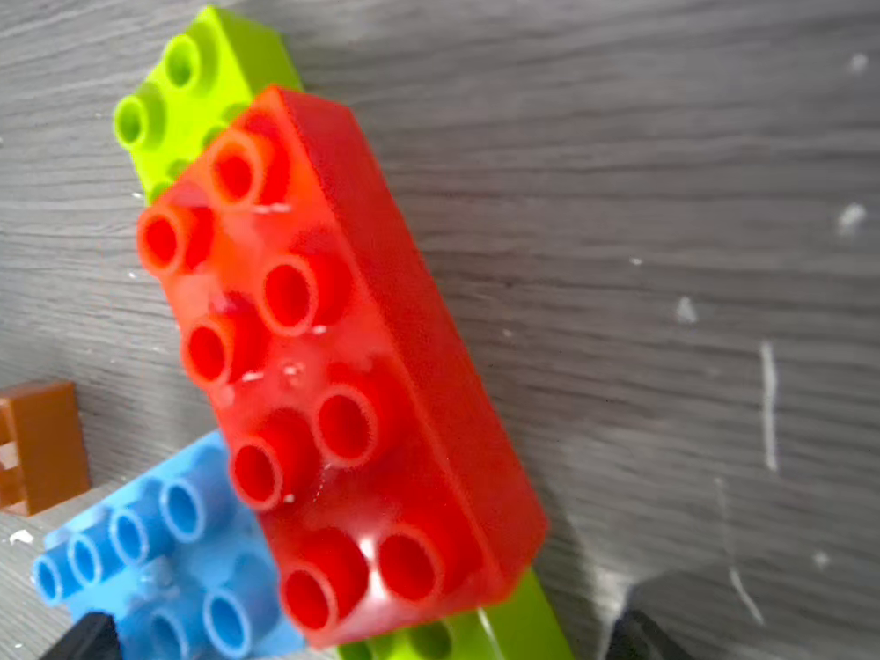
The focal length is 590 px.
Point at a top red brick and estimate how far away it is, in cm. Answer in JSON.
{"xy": [377, 475], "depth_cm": 8.0}
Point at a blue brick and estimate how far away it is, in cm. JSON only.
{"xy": [160, 559], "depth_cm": 10.3}
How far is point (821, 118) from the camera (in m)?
0.075
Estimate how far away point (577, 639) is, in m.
0.102
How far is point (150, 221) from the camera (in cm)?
9.8
